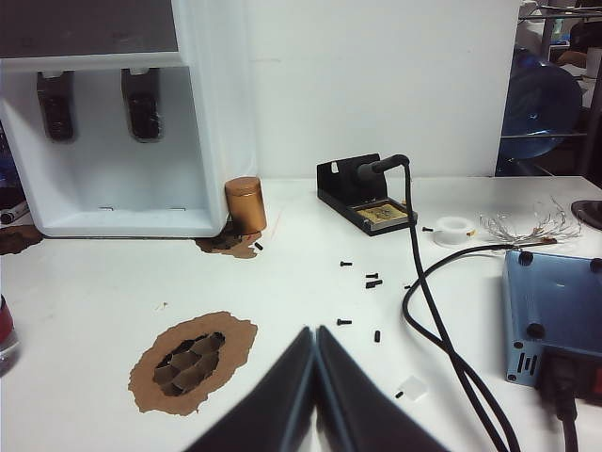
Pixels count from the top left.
Find the true width of the small copper cup. Use cm.
Somewhere near 4.5 centimetres.
Please tell me whether the blue box or the small copper cup is farther from the camera.
the small copper cup
Do you think the black soldering stand or the bottle is closer to the camera?
The bottle sits closer.
How long does the small copper cup measure from end to end, in cm?
It's about 7.7 centimetres long.
